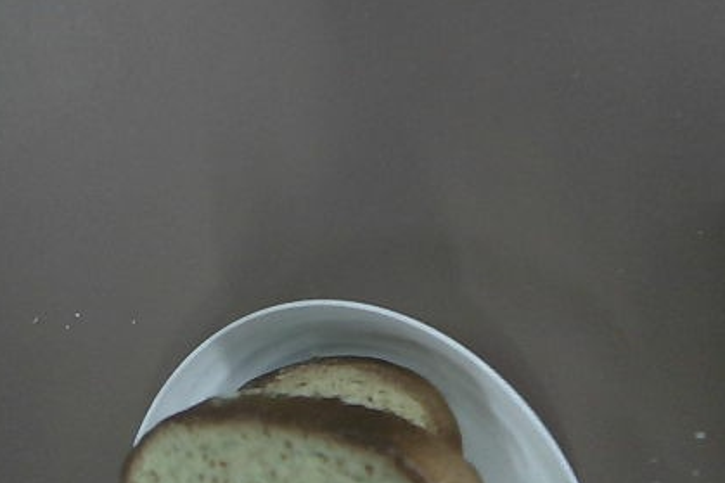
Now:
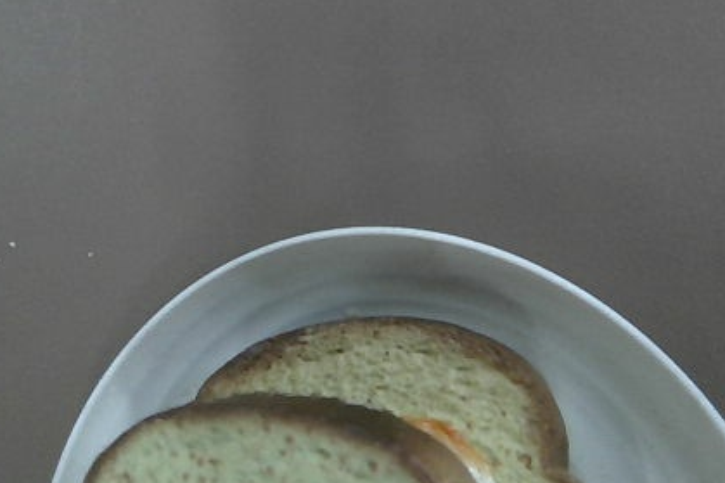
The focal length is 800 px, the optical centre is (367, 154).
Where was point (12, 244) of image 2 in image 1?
[78, 315]
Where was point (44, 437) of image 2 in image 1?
[114, 452]
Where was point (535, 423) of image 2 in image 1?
[429, 428]
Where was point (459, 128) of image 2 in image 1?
[378, 218]
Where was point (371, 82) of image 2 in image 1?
[317, 185]
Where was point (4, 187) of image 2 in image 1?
[67, 271]
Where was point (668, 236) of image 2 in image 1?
[519, 291]
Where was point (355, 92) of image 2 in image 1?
[306, 193]
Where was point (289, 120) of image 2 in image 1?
[263, 215]
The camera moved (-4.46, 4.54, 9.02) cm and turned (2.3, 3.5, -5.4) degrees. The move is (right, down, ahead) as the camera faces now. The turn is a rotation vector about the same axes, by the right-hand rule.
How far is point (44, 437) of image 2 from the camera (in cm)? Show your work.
In image 1: (114, 452)
Lens distortion: small
With the camera's turn undone = (114, 452) rotated by (-2.3, -3.5, 5.4) degrees = (25, 468)
Parallax in y = 468 − 437 = 31 px
Pixels from centre = 468 − 154 = 314 px
Depth = (focal length × move down − pixels from centre × move ahead) / parallax = (800 × 4.54 − 314 × 9.02) / 31 = (3632 − 2832.28) / 31 = 799.72 / 31 = 25.8 cm
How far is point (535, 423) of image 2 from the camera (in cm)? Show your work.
In image 1: (429, 428)
Lens distortion: small
With the camera's turn undone = (429, 428) rotated by (-2.3, -3.5, 5.4) degrees = (353, 466)
Parallax in x = 353 − 535 = -182 px
Pixels from centre = 353 − 367 = -14 px
Depth = (focal length × move right − pixels from centre × move ahead) / parallax = (800 × (-4.46) − (-14) × 9.02) / (-182) = (-3568 − (-126.28)) / (-182) = -3441.72 / (-182) = 18.9 cm
